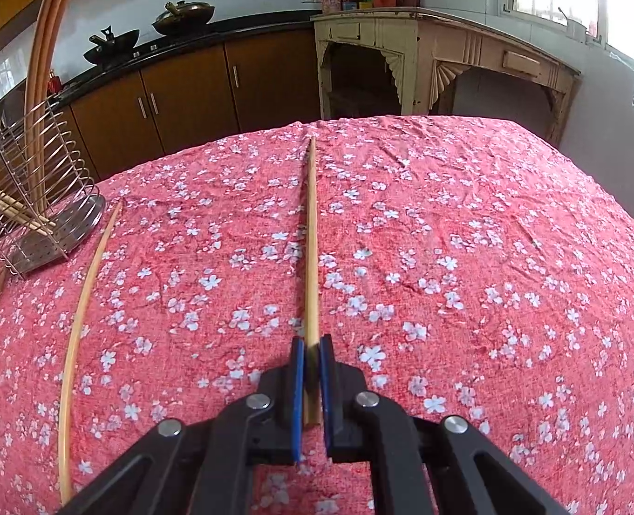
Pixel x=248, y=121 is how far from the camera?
About 1229 mm
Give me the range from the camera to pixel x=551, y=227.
About 189 mm
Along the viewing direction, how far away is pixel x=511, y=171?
About 256 mm
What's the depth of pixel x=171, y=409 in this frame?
About 106 mm
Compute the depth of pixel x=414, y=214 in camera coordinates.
About 198 mm
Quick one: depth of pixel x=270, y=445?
About 63 mm
